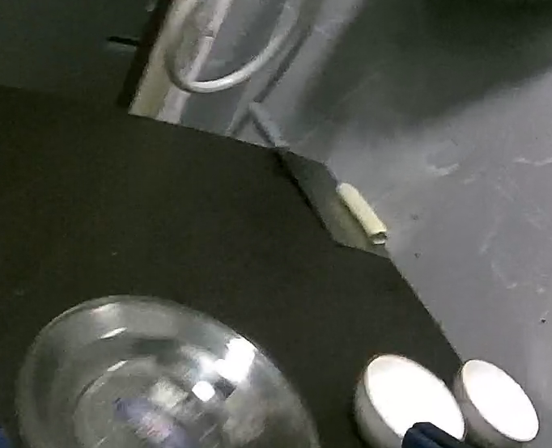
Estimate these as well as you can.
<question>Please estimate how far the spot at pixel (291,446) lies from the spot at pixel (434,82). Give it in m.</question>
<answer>~0.46 m</answer>
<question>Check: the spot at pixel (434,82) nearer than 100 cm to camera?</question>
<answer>Yes</answer>
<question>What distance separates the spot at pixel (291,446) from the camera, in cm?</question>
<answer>Roughly 33 cm.</answer>
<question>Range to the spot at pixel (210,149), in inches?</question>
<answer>Depth: 27 in.</answer>
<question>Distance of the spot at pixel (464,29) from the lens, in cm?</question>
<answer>Looks like 62 cm.</answer>
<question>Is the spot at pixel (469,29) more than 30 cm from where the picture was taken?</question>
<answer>Yes</answer>
